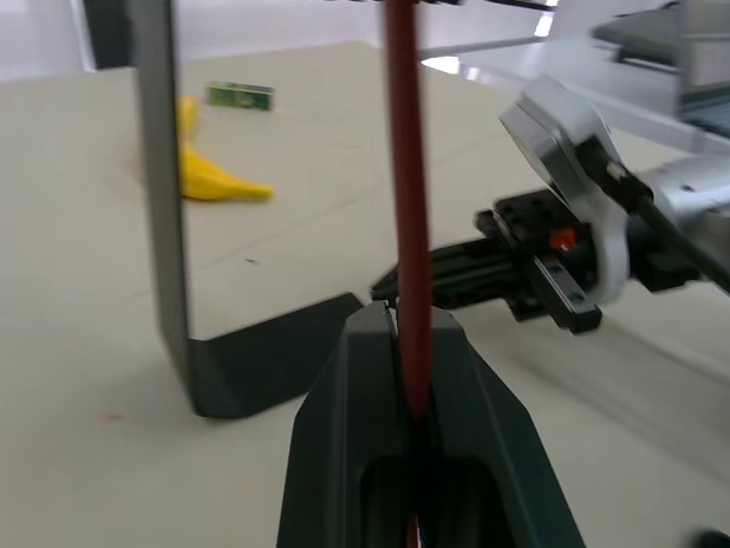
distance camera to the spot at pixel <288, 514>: 5 cm.
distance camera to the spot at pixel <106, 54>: 63 cm.
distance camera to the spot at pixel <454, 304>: 25 cm.
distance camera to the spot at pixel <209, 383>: 22 cm.
